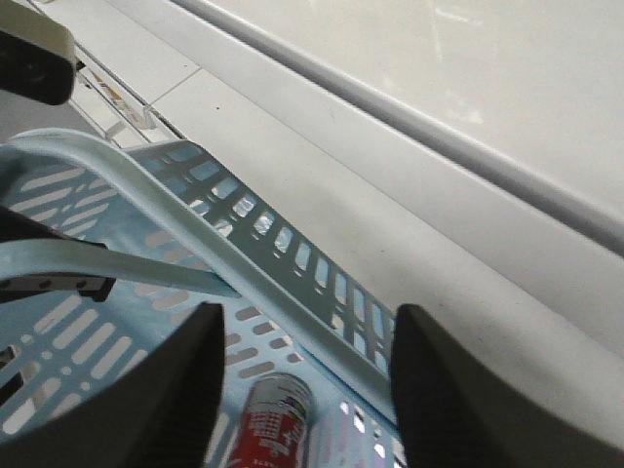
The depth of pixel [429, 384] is 9 centimetres.
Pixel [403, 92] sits 19 centimetres from the camera.
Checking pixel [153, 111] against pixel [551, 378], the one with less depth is pixel [551, 378].
